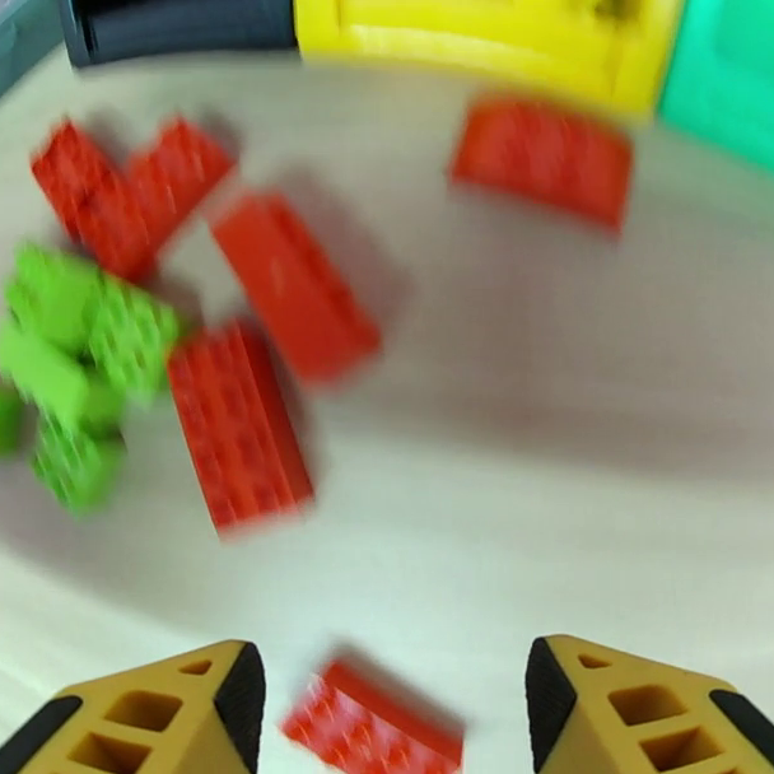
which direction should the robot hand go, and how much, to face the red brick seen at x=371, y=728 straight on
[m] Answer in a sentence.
Correction is 0.007 meters left and 0.089 meters down.
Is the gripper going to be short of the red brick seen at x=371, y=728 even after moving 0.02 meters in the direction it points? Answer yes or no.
yes
